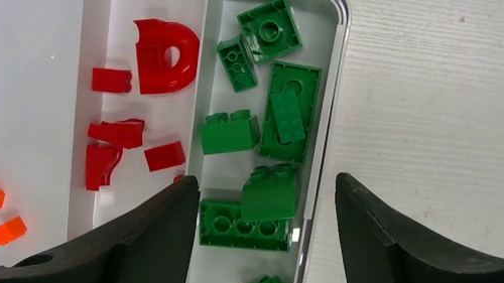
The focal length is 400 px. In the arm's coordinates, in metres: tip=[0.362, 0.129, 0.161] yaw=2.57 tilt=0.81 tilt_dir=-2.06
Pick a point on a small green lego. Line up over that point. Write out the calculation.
Small green lego: at (270, 189)
Spot straight below the gripper: (288, 150)
Error right in the picture ≈ -0.010 m
Error up in the picture ≈ -0.022 m
Picture right, in the arm's axes = (cos(yaw), sin(yaw)) = (cos(2.57), sin(2.57)) = (-0.841, 0.541)
Picture up, in the arm's axes = (-sin(yaw), cos(yaw)) = (-0.541, -0.841)
Move = error right × picture right + error up × picture up = -0.010 × (-0.841, 0.541) + (-0.022) × (-0.541, -0.841) = (0.020, 0.013) m
Goal = tip + move = (0.362, 0.129) + (0.020, 0.013) = (0.382, 0.142) m
Length of the move = √(0.020² + 0.013²) = 0.024 m
Lined up already (within 0.02 m)? 0.024 ≥ 0.02, so no
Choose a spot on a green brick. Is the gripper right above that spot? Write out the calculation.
Green brick: at (223, 134)
Spot straight below the gripper: (288, 150)
Error right in the picture ≈ -0.039 m
Error up in the picture ≈ 0.011 m
Picture right, in the arm's axes = (cos(yaw), sin(yaw)) = (cos(2.57), sin(2.57)) = (-0.841, 0.541)
Picture up, in the arm's axes = (-sin(yaw), cos(yaw)) = (-0.541, -0.841)
Move = error right × picture right + error up × picture up = -0.039 × (-0.841, 0.541) + 0.011 × (-0.541, -0.841) = (0.027, -0.030) m
Goal = tip + move = (0.362, 0.129) + (0.027, -0.030) = (0.389, 0.099) m
Length of the move = √(0.027² + (-0.030)²) = 0.040 m
Lined up (within 0.02 m)? 0.040 ≥ 0.02, so no
